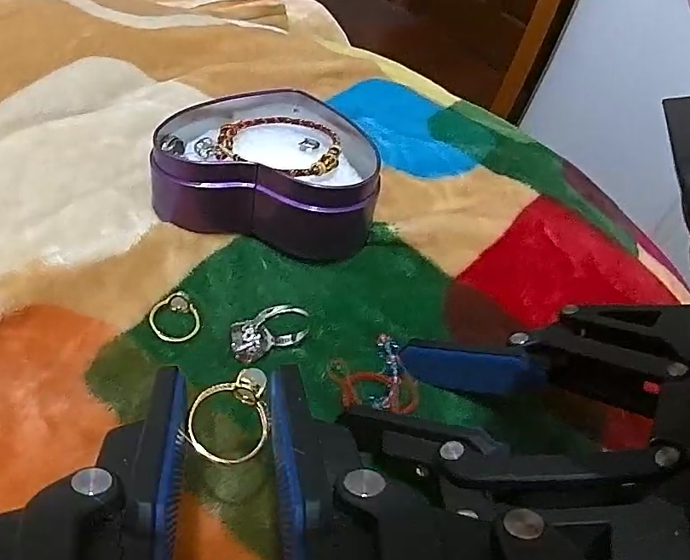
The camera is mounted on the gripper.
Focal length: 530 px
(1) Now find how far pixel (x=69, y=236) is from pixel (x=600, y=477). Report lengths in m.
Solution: 0.211 metres
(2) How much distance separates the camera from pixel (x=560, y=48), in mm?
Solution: 1097 millimetres
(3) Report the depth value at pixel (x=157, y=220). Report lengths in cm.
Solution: 21.7 centimetres
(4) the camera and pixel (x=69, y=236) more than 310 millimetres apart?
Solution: No
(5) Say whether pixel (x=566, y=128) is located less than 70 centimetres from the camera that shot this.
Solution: No
